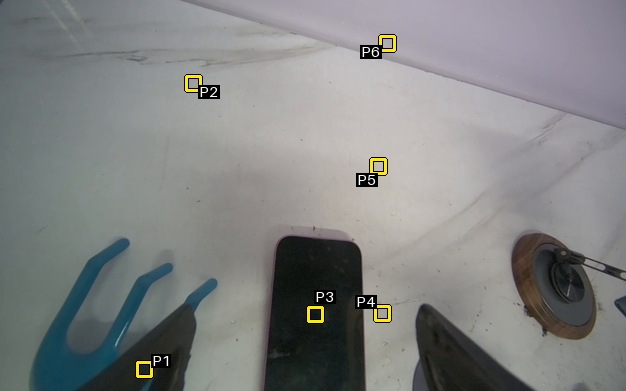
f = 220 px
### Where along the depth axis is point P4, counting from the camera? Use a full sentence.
Measured from the camera, point P4 is 18.0 cm away.

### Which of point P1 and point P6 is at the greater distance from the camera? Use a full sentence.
Of point P1 and point P6, the camera is farther from point P6.

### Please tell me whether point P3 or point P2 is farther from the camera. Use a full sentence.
Measured from the camera, the farther of point P3 and point P2 is point P2.

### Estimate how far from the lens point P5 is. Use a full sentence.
The camera sees point P5 at a depth of 22.7 cm.

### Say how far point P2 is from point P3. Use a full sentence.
The direct distance between point P2 and point P3 works out to 22.0 cm.

